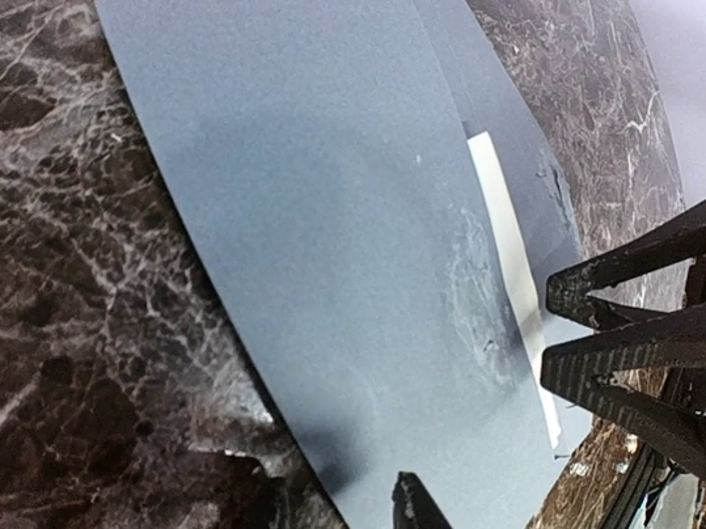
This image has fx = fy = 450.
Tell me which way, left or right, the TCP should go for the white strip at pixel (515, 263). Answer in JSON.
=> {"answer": "right"}
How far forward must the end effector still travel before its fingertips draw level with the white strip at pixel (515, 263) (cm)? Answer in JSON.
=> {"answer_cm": 7.7}
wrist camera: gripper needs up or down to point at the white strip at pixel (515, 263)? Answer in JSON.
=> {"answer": "up"}
